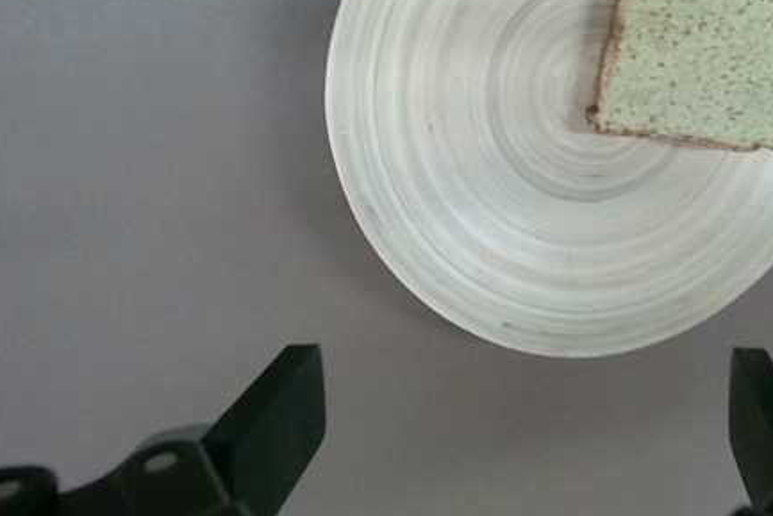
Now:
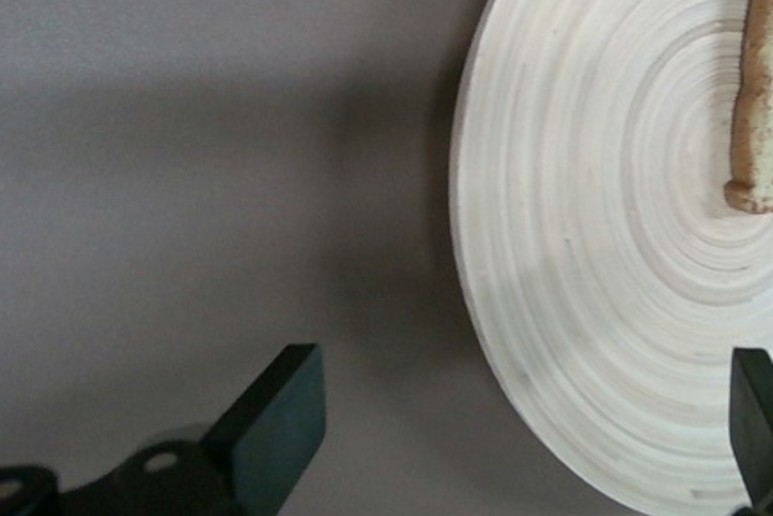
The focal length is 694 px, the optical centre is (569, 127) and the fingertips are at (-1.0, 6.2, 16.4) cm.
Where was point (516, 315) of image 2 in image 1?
[372, 170]
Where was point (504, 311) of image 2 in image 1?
[360, 164]
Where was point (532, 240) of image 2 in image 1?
[396, 120]
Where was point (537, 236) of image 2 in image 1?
[401, 118]
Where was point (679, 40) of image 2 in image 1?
out of view
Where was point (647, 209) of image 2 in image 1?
[509, 115]
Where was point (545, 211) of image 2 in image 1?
[411, 101]
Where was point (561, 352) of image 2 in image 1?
[411, 204]
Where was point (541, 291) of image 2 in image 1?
[400, 158]
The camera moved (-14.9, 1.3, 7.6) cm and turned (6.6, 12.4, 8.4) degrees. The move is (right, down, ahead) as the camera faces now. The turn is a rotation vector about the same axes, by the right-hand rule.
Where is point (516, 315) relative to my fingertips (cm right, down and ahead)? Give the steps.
In image 1: (372, 170)
Lens distortion: small
Without the rotation = (372, 170) rotated by (-6.6, -12.4, -8.4) degrees = (207, 302)
Parallax in x = 207 − 516 = -309 px
Pixels from centre = 207 − 569 = -362 px
Depth = (focal length × move right − pixels from centre × move ahead) / parallax = (694 × (-14.9) − (-362) × 7.6) / (-309) = (-10340.6 − (-2751.2)) / (-309) = -7589.4 / (-309) = 24.6 cm
Right of the camera = (x − centre x) × depth / focal length = (516 − 569) × 24.6 / 694 = -1.9 cm
Down from the camera = (y − centre y) × depth / focal length = (315 − 127) × 24.6 / 694 = 6.7 cm
Offset = (right, down, depth) − fingertips = (-1.9, 6.7, 24.6) − (-1.0, 6.2, 16.4) = (-0.9, 0.5, 8.2) cm
Between the fingers? no
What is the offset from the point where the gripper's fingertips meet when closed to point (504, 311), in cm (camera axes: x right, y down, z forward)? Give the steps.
In image 1: (360, 164)
Lens distortion: small
Without the rotation = (360, 164) rotated by (-6.6, -12.4, -8.4) degrees = (192, 298)
Parallax in x = 192 − 504 = -312 px
Pixels from centre = 192 − 569 = -377 px
Depth = (focal length × move right − pixels from centre × move ahead) / parallax = (694 × (-14.9) − (-377) × 7.6) / (-312) = (-10340.6 − (-2865.2)) / (-312) = -7475.4 / (-312) = 24.0 cm
Right of the camera = (x − centre x) × depth / focal length = (504 − 569) × 24.0 / 694 = -2.2 cm
Down from the camera = (y − centre y) × depth / focal length = (311 − 127) × 24.0 / 694 = 6.4 cm
Offset = (right, down, depth) − fingertips = (-2.2, 6.4, 24.0) − (-1.0, 6.2, 16.4) = (-1.2, 0.2, 7.6) cm
Between the fingers? no
